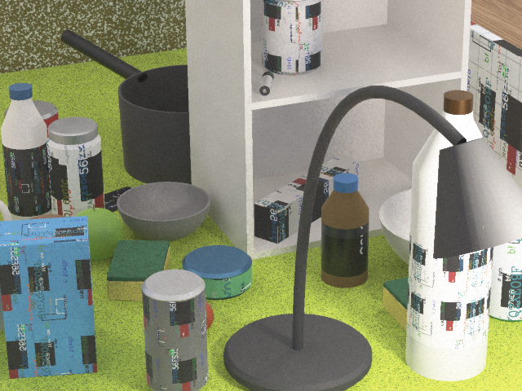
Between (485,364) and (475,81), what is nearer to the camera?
(485,364)

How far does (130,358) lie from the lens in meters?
1.585

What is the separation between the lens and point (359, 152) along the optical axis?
2.051 metres

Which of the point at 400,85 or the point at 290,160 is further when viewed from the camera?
the point at 290,160

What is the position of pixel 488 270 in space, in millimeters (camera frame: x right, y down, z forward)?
(239, 78, 1501)

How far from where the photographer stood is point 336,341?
157.6 centimetres

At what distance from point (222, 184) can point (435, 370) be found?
439 millimetres

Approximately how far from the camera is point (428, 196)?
145.6 centimetres

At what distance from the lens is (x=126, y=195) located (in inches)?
73.88

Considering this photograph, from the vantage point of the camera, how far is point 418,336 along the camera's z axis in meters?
1.530

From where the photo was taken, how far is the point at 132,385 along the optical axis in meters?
1.532

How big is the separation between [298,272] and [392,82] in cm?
36.3

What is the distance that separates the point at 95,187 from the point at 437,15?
493 millimetres

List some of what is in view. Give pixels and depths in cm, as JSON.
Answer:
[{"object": "battery", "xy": [266, 83], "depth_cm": 173.2}, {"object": "bottle", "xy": [344, 235], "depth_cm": 169.7}]

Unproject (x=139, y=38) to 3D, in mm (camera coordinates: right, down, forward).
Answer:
(-214, -276, 2513)

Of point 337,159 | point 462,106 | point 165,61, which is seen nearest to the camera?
point 462,106

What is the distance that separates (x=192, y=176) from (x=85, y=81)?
518mm

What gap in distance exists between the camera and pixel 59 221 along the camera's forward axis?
153.4 centimetres
